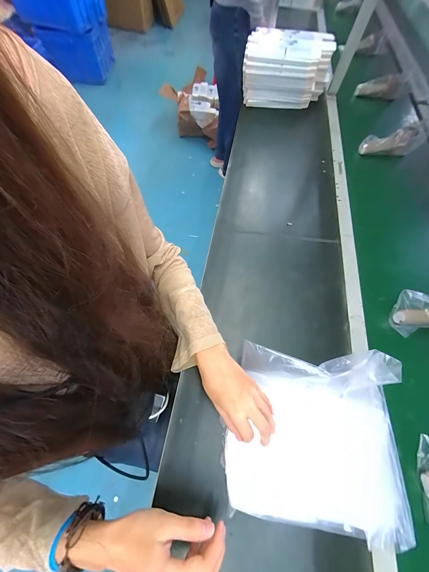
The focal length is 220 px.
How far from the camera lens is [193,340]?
0.354m

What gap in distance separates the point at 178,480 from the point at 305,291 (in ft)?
1.285

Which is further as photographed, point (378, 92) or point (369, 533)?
point (378, 92)

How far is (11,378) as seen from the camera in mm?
193

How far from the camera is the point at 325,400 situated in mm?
381

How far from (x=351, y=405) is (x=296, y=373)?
0.407 ft

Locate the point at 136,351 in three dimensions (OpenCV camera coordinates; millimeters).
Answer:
(-99, 83, 286)

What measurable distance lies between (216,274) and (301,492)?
1.309 feet

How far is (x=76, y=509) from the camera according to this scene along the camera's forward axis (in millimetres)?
288

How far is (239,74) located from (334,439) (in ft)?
4.032

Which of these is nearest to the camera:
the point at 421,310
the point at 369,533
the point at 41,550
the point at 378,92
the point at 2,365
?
the point at 2,365

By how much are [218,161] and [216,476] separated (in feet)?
5.689

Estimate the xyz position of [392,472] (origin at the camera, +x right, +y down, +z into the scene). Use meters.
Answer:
(0.261, 0.273, 0.329)

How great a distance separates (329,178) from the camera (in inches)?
25.30

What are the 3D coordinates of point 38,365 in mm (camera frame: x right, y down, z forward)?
(-165, 74, 210)

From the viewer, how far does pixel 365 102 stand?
2.883ft

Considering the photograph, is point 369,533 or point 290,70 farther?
point 290,70

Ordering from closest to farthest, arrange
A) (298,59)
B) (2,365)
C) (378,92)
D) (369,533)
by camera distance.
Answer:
1. (2,365)
2. (369,533)
3. (298,59)
4. (378,92)

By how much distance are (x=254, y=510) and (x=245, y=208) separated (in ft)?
1.961

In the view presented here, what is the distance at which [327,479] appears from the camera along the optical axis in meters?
0.339

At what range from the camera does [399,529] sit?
11.82 inches

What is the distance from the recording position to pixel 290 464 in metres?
0.350

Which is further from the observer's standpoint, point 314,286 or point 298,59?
point 298,59
